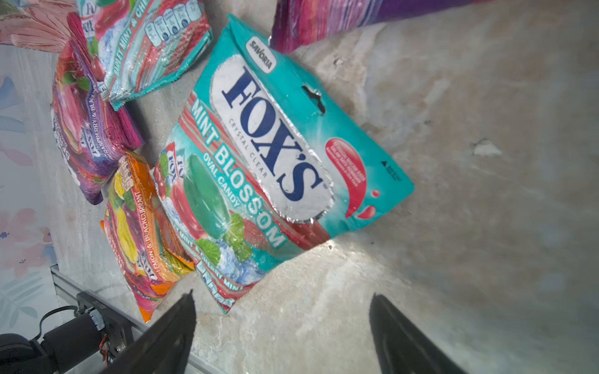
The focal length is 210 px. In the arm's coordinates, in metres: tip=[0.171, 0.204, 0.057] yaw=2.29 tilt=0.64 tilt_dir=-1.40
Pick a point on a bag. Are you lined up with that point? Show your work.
Bag: at (273, 177)
Going straight down, the gripper lands at: (319, 262)
Offset right in the image: about -0.014 m
Offset up in the image: about 0.052 m
Image right, in the arm's axes = (cos(yaw), sin(yaw)) = (cos(2.29), sin(2.29)) = (-0.659, 0.752)
Image up, in the arm's axes = (-sin(yaw), cos(yaw)) = (-0.752, -0.659)
Move = offset right * image right + offset up * image up = -0.014 * (-0.659, 0.752) + 0.052 * (-0.752, -0.659) = (-0.030, -0.045) m
Goal = tip + move = (0.171, 0.204) + (-0.030, -0.045) = (0.141, 0.159) m
Distance to move = sqrt((-0.030)^2 + (-0.045)^2) = 0.054 m
Lined up (within 0.02 m)? 0.054 >= 0.02, so no
